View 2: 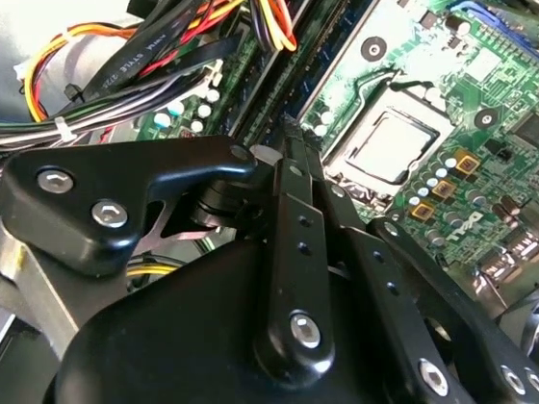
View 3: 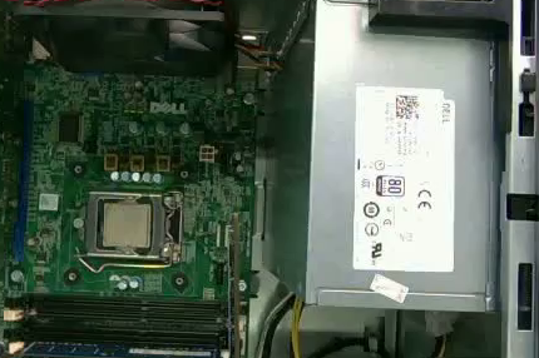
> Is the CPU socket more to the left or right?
left
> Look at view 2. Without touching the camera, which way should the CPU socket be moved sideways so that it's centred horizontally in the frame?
left
